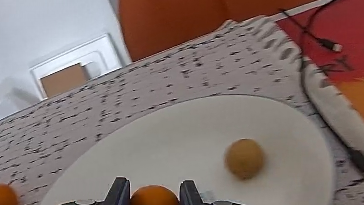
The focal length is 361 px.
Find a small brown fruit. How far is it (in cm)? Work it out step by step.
Pixel: (244, 159)
Endpoints: (230, 144), (259, 173)
Apparent size = sqrt((259 - 230)**2 + (173 - 144)**2) = 41 px
True size ~ 2.8 cm
Distance from the camera = focal length * true size / apparent size = 361 * 2.8 / 41 = 24.7 cm
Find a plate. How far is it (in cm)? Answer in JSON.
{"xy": [185, 130], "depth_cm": 28.8}
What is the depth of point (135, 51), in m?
0.71
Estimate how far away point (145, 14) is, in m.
0.72
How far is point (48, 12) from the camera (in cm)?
169.6
